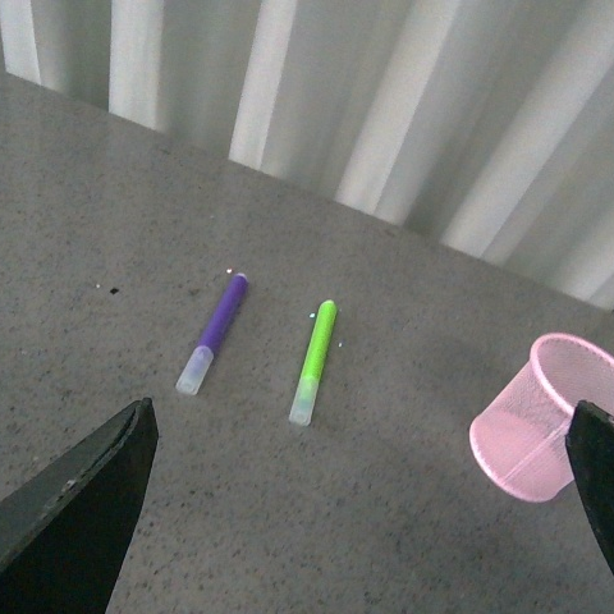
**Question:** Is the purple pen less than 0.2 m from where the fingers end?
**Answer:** no

